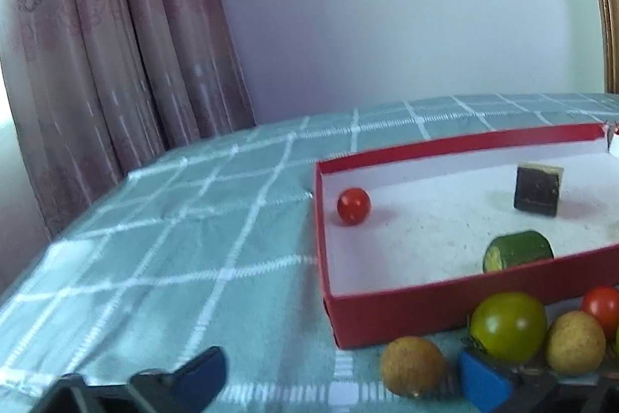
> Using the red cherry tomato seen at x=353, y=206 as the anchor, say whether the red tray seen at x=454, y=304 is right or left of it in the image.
right
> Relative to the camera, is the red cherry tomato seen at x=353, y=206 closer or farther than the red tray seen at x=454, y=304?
farther
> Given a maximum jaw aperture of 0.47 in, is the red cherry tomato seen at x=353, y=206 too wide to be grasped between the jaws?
yes
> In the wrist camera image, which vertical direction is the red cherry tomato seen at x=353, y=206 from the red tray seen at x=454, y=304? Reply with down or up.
up
